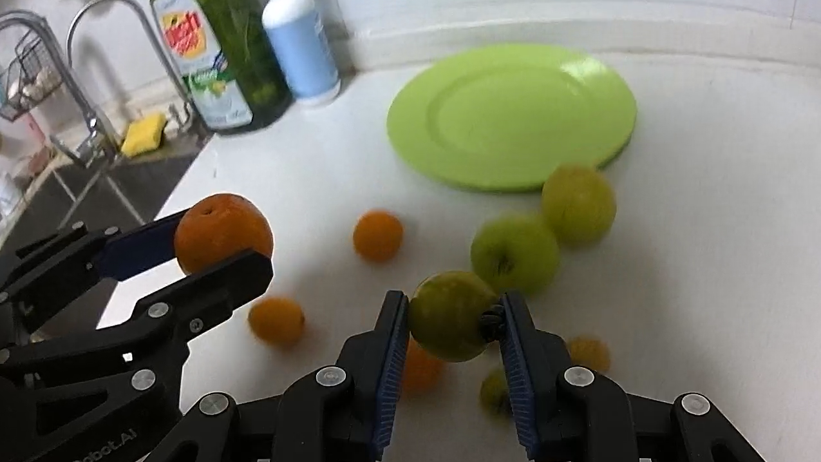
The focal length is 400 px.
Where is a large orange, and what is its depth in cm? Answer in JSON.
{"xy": [223, 232], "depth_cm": 12.6}
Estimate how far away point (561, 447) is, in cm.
6.5
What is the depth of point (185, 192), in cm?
37.5
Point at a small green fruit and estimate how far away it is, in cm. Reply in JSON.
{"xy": [451, 316], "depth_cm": 11.0}
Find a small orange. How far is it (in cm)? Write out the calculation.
Location: (377, 235)
Edges: (365, 262), (390, 212)
Size in pixels = √((390 - 365)² + (262 - 212)²) = 56 px
True size ≈ 3.7 cm
Depth = focal length × true size / size in pixels = 400 × 3.7 / 56 = 26.4 cm
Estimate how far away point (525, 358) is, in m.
0.086
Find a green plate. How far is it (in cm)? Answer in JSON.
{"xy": [512, 116], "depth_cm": 35.4}
